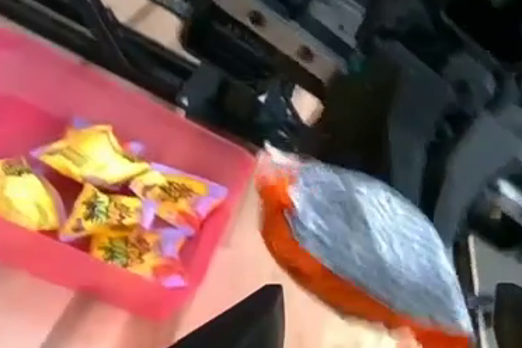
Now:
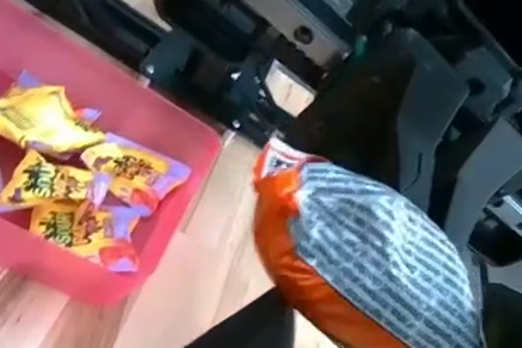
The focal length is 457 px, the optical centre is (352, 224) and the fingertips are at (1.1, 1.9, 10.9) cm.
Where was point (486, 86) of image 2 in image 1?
[472, 86]
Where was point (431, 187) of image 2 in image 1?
[421, 180]
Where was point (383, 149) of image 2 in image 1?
[380, 150]
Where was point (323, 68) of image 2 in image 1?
[323, 81]
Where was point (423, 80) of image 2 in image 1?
[410, 85]
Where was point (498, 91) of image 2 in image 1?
[484, 90]
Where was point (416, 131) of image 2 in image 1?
[405, 131]
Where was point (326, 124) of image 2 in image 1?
[330, 131]
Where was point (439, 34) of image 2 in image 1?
[426, 44]
